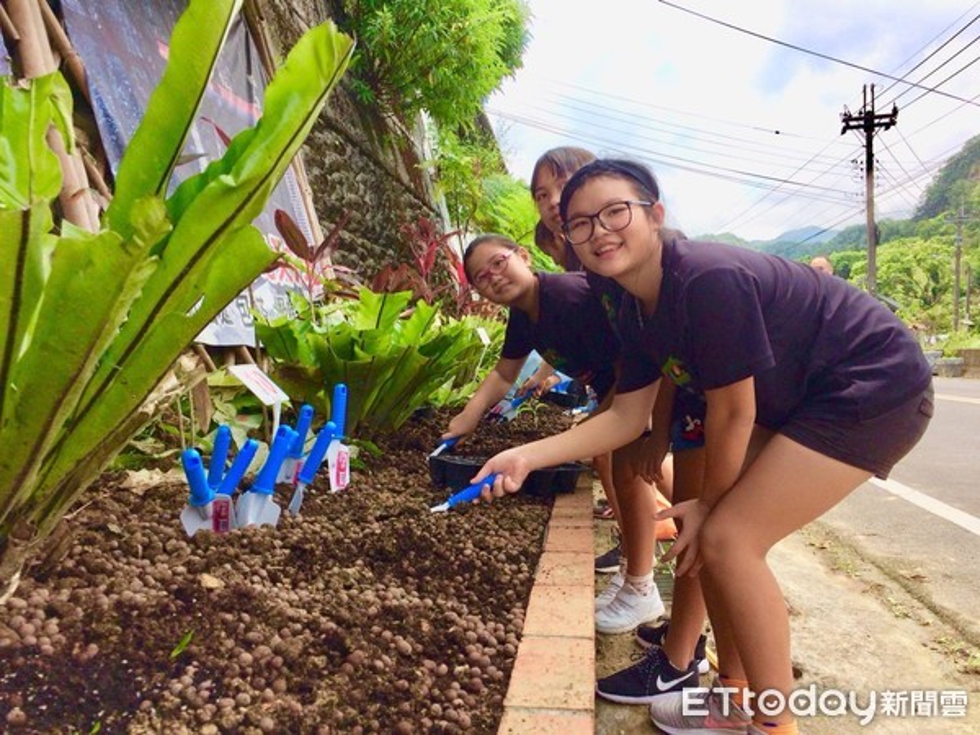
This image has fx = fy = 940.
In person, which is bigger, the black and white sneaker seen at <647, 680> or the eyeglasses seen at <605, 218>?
The black and white sneaker
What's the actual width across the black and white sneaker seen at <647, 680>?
Roughly 0.10 m
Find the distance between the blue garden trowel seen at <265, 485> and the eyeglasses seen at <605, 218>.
Roughly 0.87 m
